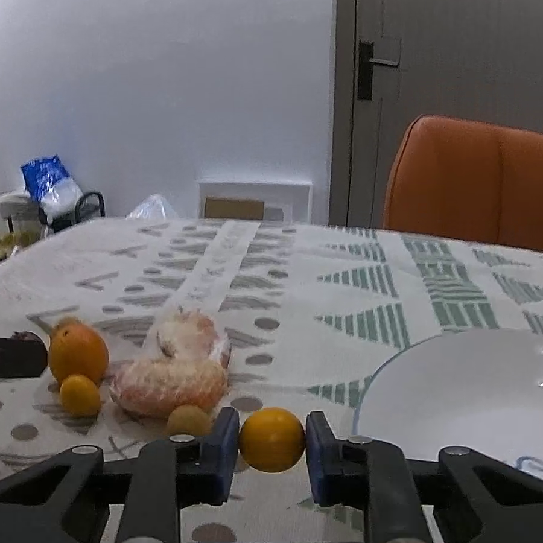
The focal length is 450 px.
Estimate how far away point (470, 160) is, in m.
0.722
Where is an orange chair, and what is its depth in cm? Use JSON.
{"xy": [499, 188], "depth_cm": 74.2}
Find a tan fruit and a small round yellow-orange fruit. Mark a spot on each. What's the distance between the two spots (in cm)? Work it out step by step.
Tan fruit: at (189, 419), depth ~ 21.6 cm
Small round yellow-orange fruit: at (273, 437), depth ~ 12.1 cm
Difference in the image plane ~ 4.6 cm
Depth difference = 21.6 - 12.1 = 9.5 cm
Straight-line distance = sqrt(difference in the image plane**2 + depth difference**2) = sqrt(4.6**2 + 9.5**2) = 10.6 cm
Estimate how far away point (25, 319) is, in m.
0.334
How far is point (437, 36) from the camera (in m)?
1.351
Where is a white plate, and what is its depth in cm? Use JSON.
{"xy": [535, 427], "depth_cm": 22.3}
